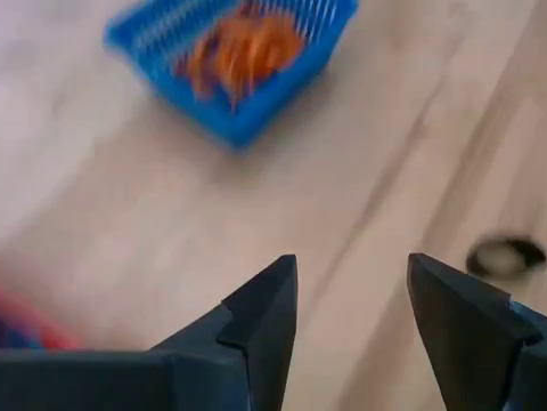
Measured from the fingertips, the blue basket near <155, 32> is 0.25 m away.
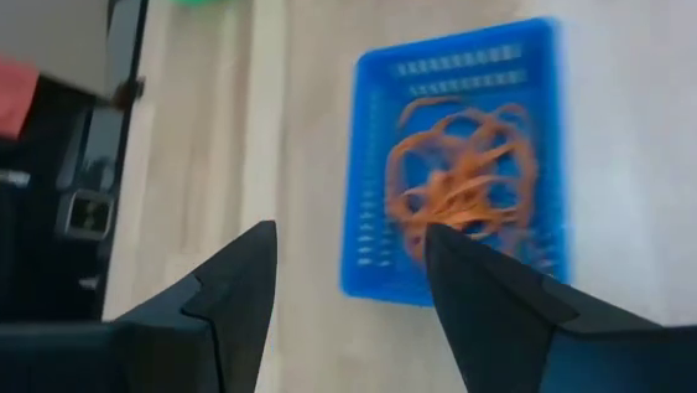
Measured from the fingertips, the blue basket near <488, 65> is 0.18 m away.
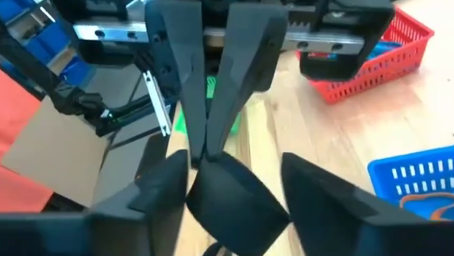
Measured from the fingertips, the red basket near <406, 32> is 0.38 m away.
